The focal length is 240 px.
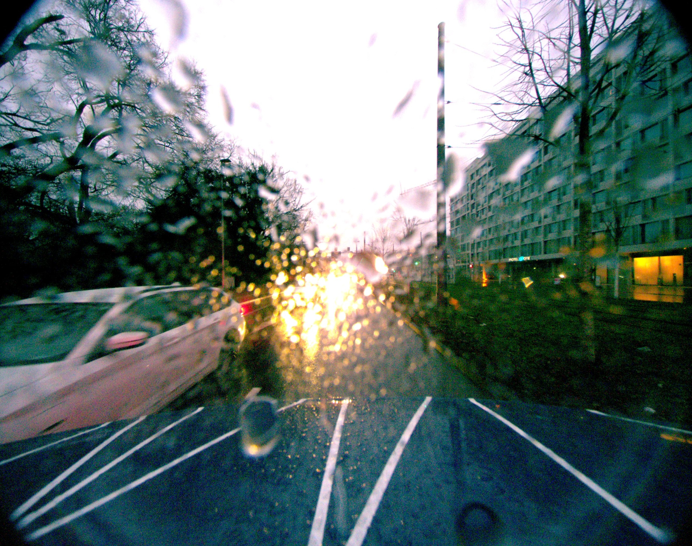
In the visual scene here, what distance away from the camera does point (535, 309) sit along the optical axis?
33.1 ft

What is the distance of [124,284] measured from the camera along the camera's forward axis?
29.8ft

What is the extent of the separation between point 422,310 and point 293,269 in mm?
27716

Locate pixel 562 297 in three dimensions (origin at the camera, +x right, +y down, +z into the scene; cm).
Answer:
(1336, 134, 1512)

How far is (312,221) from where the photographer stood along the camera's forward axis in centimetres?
3256

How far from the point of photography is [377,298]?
15102 mm

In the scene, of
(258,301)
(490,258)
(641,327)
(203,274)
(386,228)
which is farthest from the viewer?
(490,258)

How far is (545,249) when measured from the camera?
4344 cm

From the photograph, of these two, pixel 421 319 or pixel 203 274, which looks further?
pixel 203 274

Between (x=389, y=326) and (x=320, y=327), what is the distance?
226cm

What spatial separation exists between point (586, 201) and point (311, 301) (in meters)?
45.3

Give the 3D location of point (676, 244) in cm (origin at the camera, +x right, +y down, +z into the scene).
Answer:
(3505, -331, 2585)

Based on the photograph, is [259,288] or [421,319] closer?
[421,319]

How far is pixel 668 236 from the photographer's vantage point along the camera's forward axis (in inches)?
1045

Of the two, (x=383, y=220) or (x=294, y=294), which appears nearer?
(x=294, y=294)

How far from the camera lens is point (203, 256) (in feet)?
47.1

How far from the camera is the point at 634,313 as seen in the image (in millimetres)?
8830

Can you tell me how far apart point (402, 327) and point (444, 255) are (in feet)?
9.35

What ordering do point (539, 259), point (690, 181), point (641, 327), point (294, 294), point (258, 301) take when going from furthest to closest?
point (539, 259)
point (690, 181)
point (258, 301)
point (294, 294)
point (641, 327)

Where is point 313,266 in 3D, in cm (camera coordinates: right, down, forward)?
(-916, -247, 6543)

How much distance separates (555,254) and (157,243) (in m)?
53.4

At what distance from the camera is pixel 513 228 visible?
51902 millimetres

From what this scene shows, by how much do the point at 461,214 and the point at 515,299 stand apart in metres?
75.2
